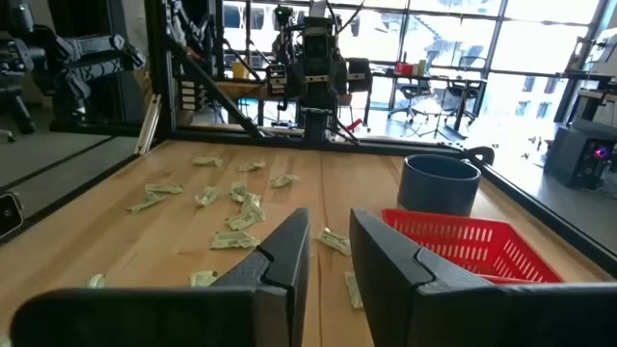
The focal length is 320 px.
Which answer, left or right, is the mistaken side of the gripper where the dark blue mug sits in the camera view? left
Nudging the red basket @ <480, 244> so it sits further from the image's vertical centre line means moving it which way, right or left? right
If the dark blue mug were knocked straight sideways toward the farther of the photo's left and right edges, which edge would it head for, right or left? left
